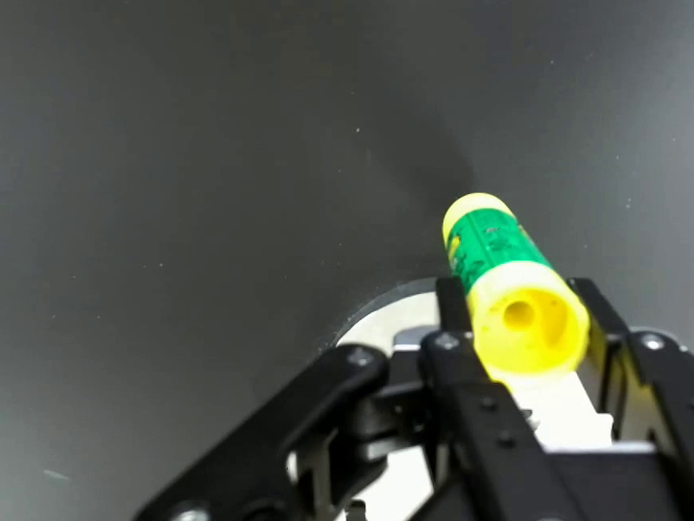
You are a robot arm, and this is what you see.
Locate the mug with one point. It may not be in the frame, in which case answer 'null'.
null
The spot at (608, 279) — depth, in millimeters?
273 millimetres.
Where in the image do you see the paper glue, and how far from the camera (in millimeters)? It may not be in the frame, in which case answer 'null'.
(505, 269), 157 millimetres
